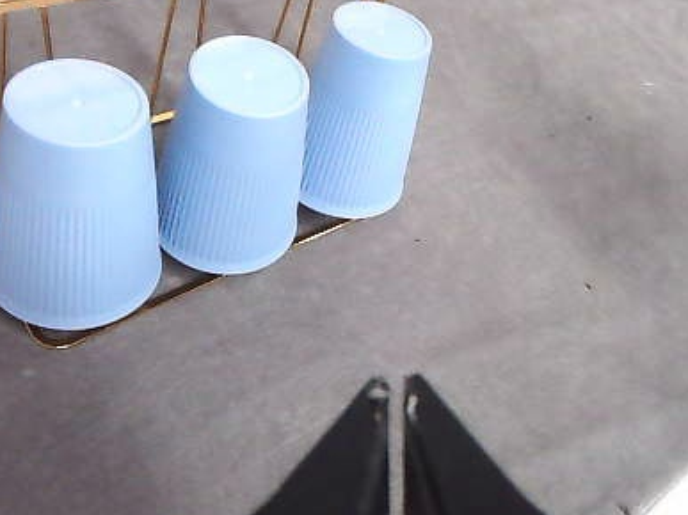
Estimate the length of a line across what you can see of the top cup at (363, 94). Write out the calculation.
Real size: about 12.6 cm
Edges: (340, 215), (382, 3)
Size in the image = sqrt((382 - 340)^2 + (215 - 3)^2) = 216 px
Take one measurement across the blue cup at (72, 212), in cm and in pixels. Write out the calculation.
Real size: about 12.7 cm
Edges: (72, 59), (72, 329)
Size in the image = 329 - 59 = 270 px
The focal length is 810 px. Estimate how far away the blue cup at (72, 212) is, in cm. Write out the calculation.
Distance = focal length * real size / size in the image = 810 * 12.7 / 270 = 38.1 cm
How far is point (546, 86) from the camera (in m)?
0.722
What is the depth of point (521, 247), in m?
0.584
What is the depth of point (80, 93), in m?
0.342
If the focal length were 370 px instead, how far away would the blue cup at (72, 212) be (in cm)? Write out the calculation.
Distance = focal length * real size / size in the image = 370 * 12.7 / 270 = 17.4 cm
